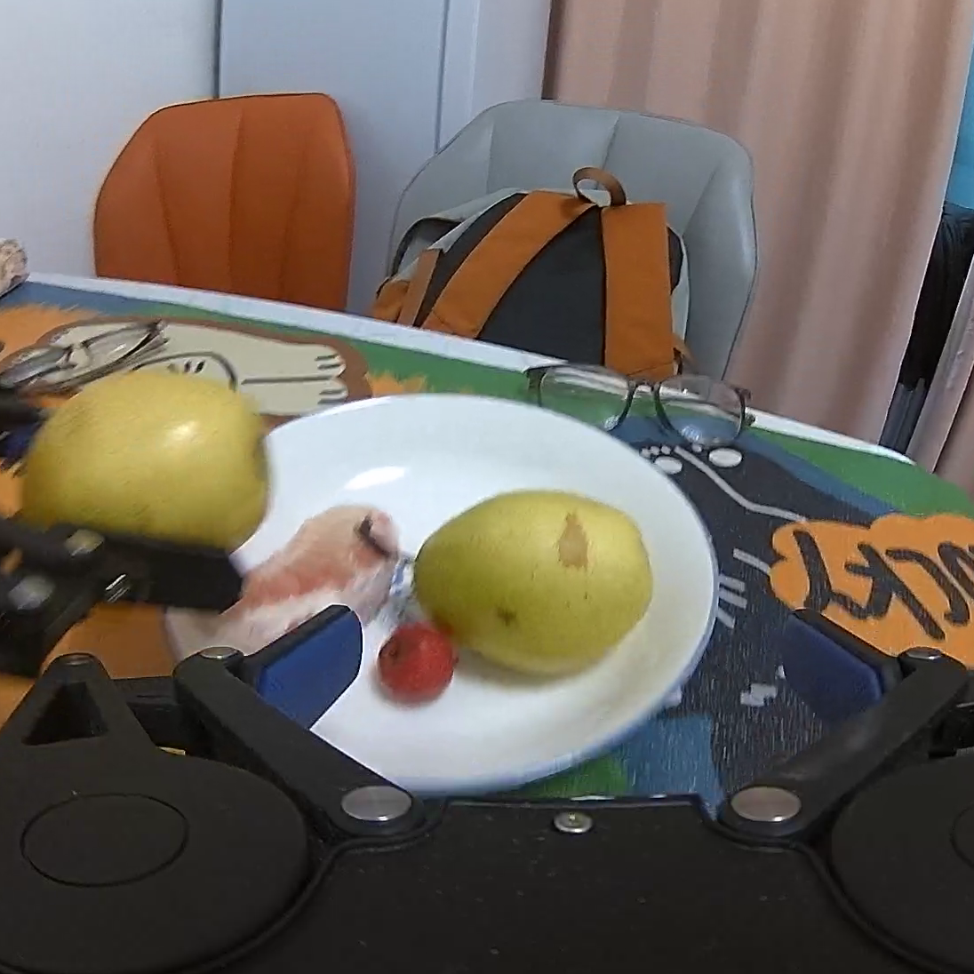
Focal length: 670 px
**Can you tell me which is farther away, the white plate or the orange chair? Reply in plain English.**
Of the white plate and the orange chair, the one farther from the camera is the orange chair.

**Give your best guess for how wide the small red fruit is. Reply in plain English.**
The physical width of the small red fruit comes out to 2.4 centimetres.

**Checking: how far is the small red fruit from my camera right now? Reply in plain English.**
Along the camera's viewing axis, the small red fruit is 18.8 centimetres out.

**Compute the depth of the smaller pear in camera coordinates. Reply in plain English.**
The camera sees the smaller pear at a depth of 19.3 centimetres.

